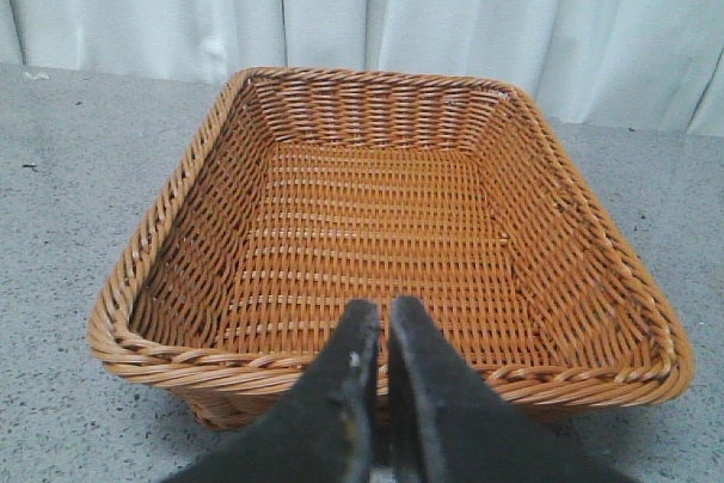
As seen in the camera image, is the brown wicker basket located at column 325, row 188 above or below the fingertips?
The brown wicker basket located at column 325, row 188 appears above the fingertips in the camera image.
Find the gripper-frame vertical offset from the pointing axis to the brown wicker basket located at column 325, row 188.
The gripper should go 7.0cm down.
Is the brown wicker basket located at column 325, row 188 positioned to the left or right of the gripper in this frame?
Looks like left.
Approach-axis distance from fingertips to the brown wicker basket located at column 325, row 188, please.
31.0cm.
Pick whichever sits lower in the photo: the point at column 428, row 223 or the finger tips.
The finger tips are lower in the photo.
